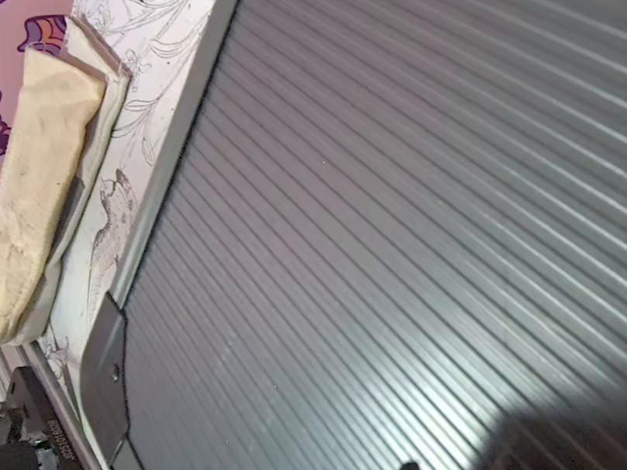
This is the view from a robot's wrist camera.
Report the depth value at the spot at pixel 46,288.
It's 52.3 cm away.
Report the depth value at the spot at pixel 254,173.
It's 16.0 cm away.
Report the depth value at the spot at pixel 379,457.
It's 11.9 cm away.
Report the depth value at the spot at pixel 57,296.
It's 52.8 cm away.
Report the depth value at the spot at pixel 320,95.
It's 14.1 cm away.
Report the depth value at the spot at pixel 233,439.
It's 15.9 cm away.
